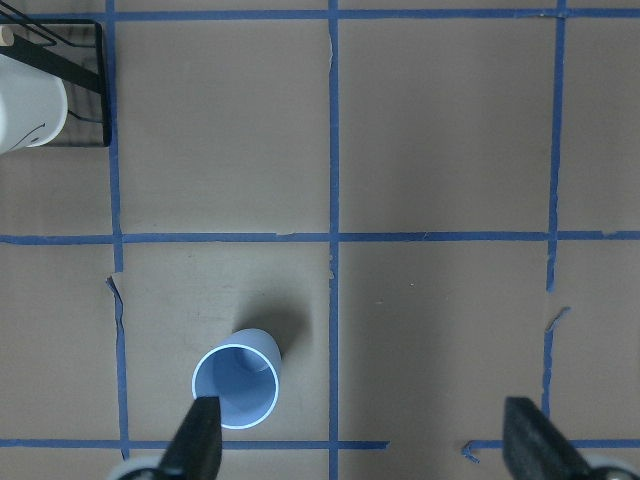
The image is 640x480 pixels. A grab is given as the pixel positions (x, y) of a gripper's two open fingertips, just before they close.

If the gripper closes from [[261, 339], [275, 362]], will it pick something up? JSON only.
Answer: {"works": false, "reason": "too_narrow"}

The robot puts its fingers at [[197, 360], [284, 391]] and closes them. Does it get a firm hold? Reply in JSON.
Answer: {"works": true}

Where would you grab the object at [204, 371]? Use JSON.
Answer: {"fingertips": [[200, 353], [283, 394]]}

